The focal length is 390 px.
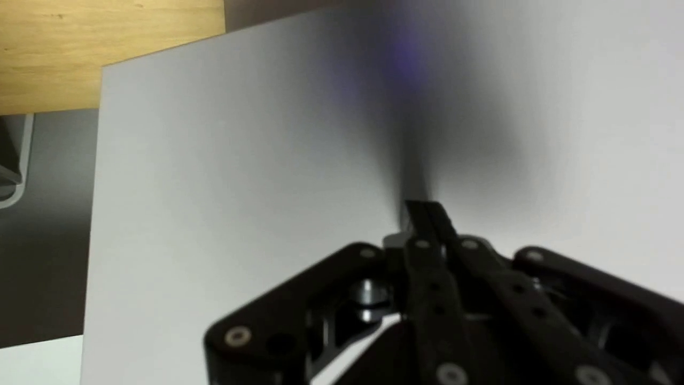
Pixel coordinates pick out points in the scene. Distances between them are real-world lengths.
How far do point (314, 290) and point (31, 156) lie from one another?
1.616 m

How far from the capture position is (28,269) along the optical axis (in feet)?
4.169

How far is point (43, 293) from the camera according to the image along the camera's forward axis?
125.1 cm

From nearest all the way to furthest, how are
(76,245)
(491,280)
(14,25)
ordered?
(491,280)
(14,25)
(76,245)

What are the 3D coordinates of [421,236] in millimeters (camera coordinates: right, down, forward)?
(26, 15, 134)

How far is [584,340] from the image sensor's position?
0.252ft

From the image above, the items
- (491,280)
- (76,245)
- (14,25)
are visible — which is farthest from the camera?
(76,245)

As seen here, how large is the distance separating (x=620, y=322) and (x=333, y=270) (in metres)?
0.075

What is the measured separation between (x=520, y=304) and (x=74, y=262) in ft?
4.911

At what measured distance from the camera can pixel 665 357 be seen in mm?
91

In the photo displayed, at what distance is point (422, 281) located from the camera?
10.0 cm

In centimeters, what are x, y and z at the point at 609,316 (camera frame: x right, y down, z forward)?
(6.9, 3.2, 10.2)

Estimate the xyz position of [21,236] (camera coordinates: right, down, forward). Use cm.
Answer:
(-106.3, 13.8, 129.1)

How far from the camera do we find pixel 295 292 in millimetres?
101

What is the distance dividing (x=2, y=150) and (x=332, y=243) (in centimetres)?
164.0

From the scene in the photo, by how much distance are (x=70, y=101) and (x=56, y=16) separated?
9.47 inches

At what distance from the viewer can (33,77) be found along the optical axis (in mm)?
737

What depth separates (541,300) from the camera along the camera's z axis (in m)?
0.093

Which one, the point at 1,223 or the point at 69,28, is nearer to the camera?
the point at 69,28

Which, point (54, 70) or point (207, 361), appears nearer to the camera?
point (207, 361)

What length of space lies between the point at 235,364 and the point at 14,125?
1.699m

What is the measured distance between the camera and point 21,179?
4.267ft

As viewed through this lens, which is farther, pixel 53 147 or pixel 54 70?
pixel 53 147
